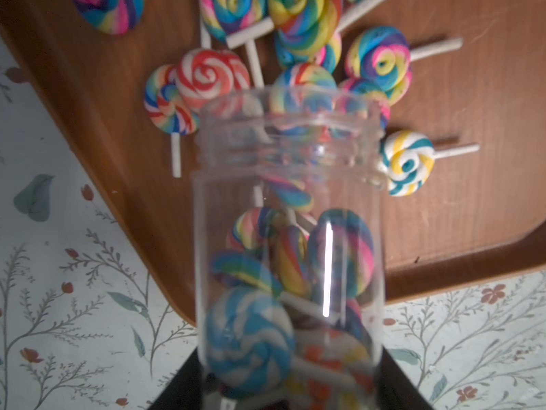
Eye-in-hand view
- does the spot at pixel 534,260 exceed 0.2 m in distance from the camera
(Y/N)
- N
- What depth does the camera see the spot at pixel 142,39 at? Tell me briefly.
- 0.093 m.
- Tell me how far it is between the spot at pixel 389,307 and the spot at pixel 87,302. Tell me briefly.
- Around 0.197 m.
